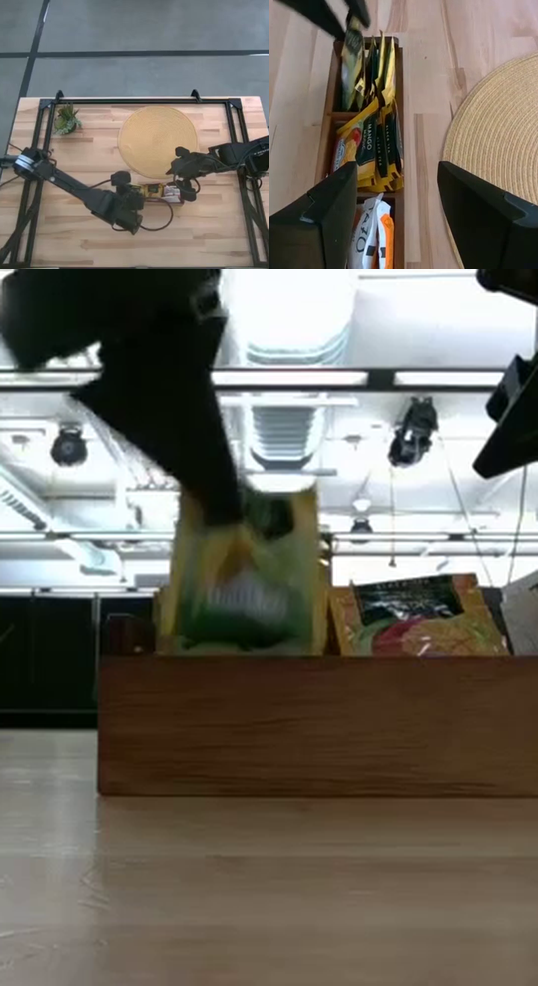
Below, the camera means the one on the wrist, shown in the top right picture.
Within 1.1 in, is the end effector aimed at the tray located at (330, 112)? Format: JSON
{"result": false}
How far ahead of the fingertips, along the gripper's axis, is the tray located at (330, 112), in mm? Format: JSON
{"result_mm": 123}
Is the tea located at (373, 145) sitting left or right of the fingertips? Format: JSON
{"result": "left"}
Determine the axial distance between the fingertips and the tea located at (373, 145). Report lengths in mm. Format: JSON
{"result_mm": 77}
